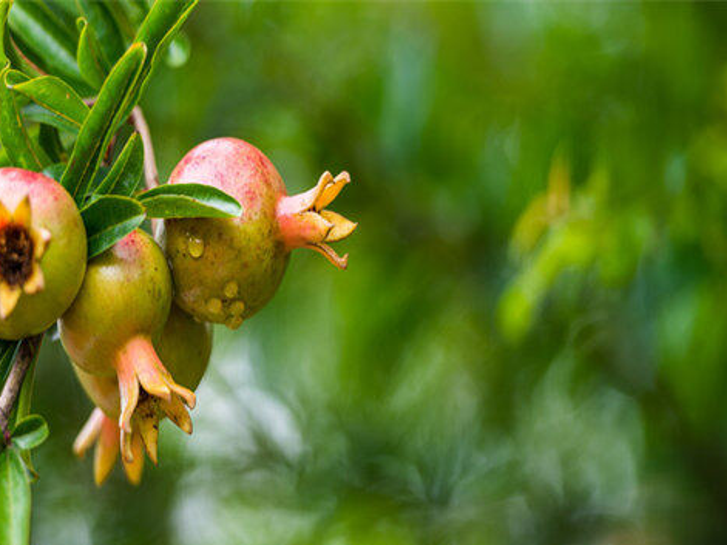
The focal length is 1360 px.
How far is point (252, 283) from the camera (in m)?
0.411
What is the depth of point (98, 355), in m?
0.399
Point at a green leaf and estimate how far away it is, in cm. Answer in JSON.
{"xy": [102, 122], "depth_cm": 39.9}
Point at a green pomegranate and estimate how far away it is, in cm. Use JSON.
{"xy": [124, 326], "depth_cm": 39.3}
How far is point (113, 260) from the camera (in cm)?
39.3
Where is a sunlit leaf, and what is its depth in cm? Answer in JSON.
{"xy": [8, 517], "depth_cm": 36.1}
